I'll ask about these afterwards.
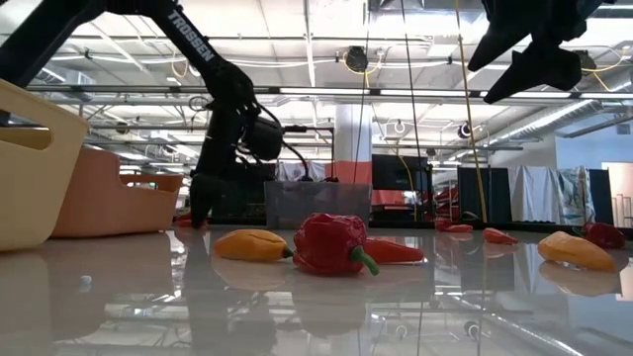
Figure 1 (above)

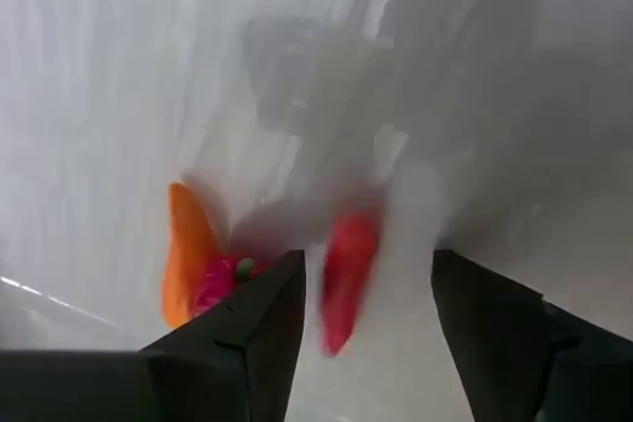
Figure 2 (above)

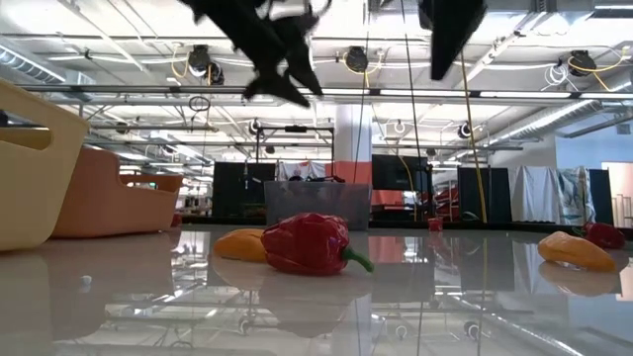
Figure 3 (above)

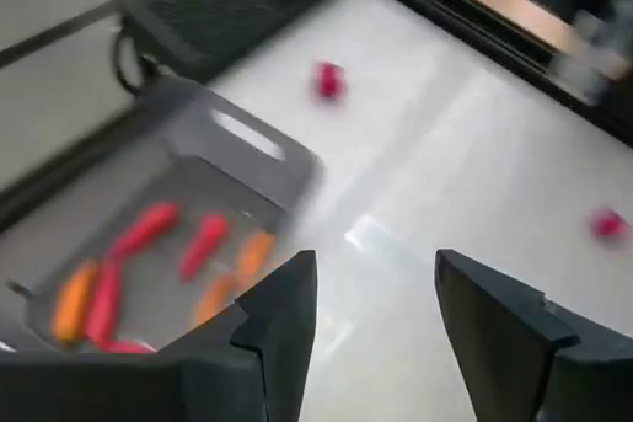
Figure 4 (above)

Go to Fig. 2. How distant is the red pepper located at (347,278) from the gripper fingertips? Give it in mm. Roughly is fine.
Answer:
8
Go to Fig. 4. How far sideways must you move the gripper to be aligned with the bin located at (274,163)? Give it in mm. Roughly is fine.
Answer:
58 to the left
